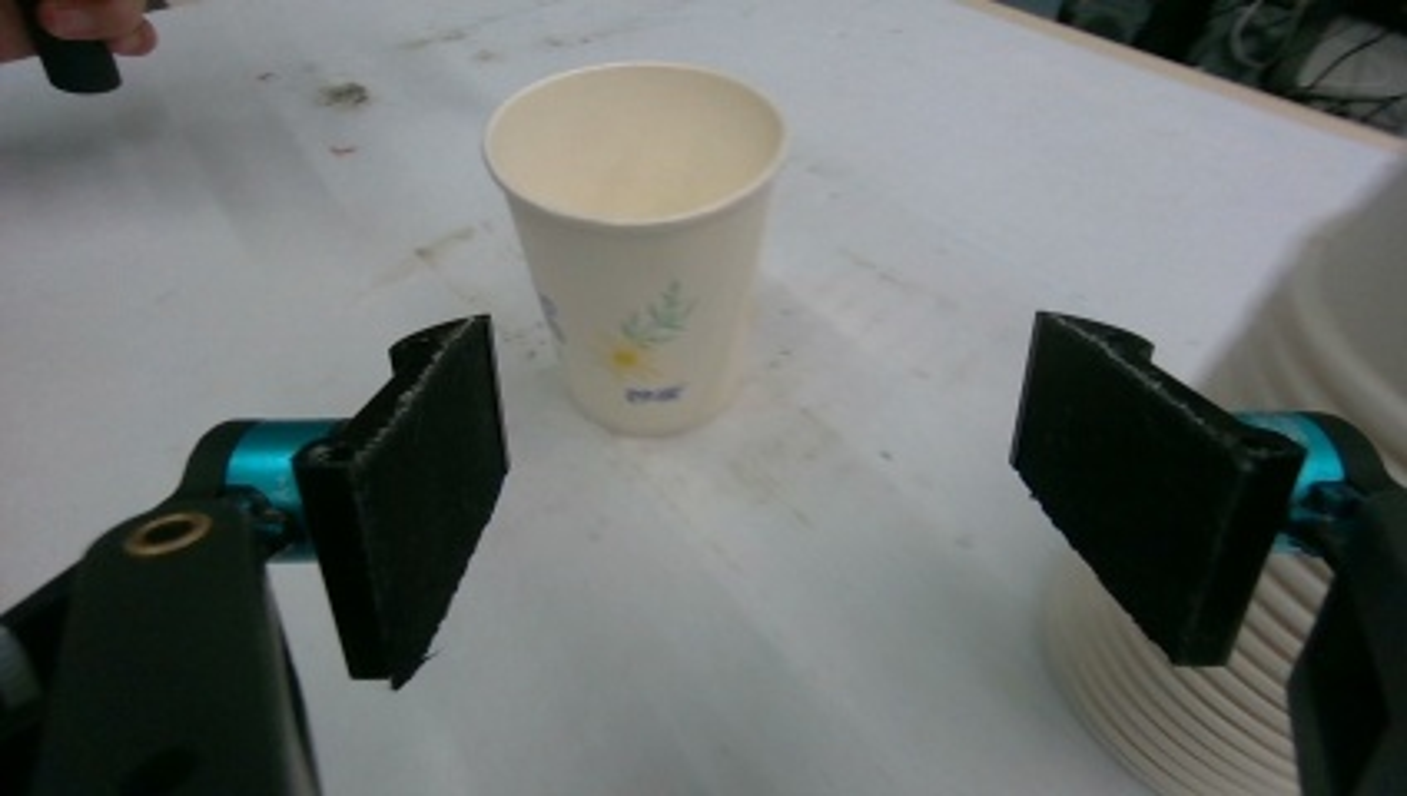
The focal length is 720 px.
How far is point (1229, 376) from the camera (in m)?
0.113
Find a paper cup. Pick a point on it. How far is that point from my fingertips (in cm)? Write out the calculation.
Where the fingertips would meet: at (759, 439), depth ~ 11.2 cm
Paper cup: at (632, 147), depth ~ 19.5 cm
Forward = object depth - fingertip depth = 19.5 - 11.2 = 8.3 cm
Right of the fingertips ~ -2.8 cm
Down from the fingertips ~ -7.4 cm
Distance = sqrt(forward**2 + right**2 + down**2) = sqrt(8.3**2 + (-2.8)**2 + (-7.4)**2) = 11.5 cm
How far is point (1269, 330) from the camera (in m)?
0.105
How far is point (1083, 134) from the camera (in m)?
0.331
